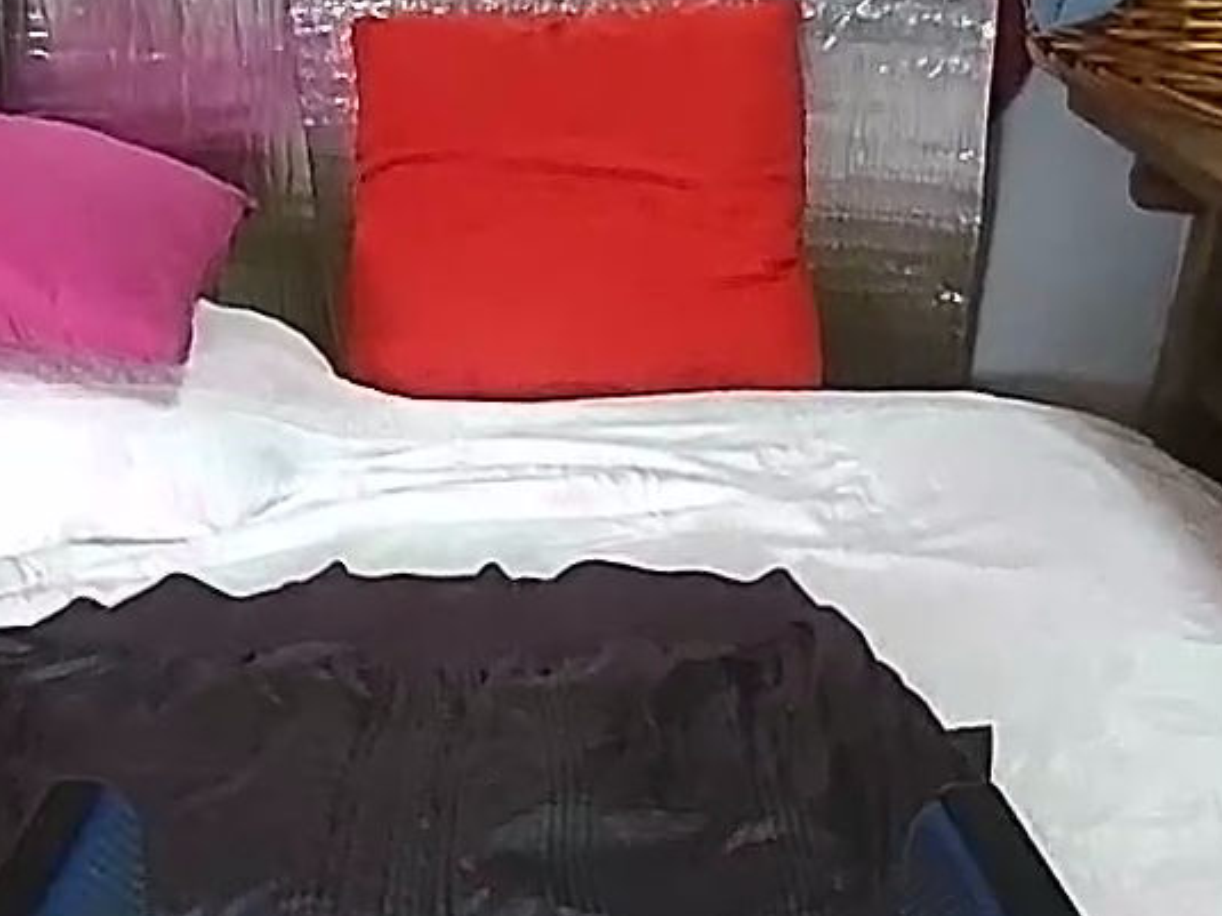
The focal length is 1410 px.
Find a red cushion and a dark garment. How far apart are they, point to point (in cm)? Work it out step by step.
Red cushion: at (579, 188), depth ≈ 120.1 cm
Dark garment: at (604, 807), depth ≈ 55.6 cm
Difference in the image plane ≈ 35.6 cm
Depth difference = 120.1 - 55.6 = 64.5 cm
Total distance = sqrt(difference in the image plane^2 + depth difference^2) = sqrt(35.6^2 + 64.5^2) = 73.7 cm
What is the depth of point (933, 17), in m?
1.227
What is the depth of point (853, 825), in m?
0.544
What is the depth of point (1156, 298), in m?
1.368
